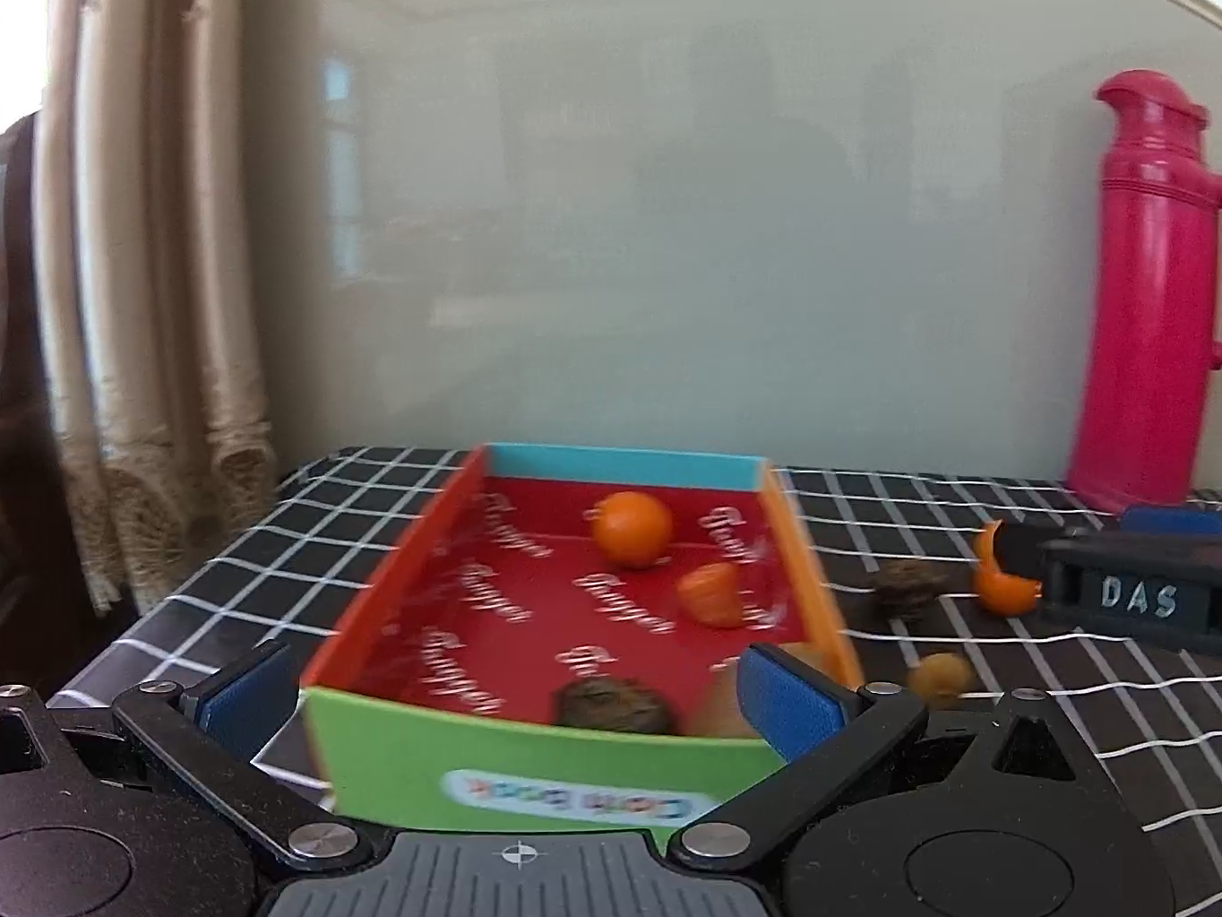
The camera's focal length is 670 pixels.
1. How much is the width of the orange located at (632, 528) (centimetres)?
Just about 4.4 centimetres.
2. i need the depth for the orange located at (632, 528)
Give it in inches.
Maybe 13.9 inches.
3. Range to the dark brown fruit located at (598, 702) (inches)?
The dark brown fruit located at (598, 702) sits about 8.7 inches away.
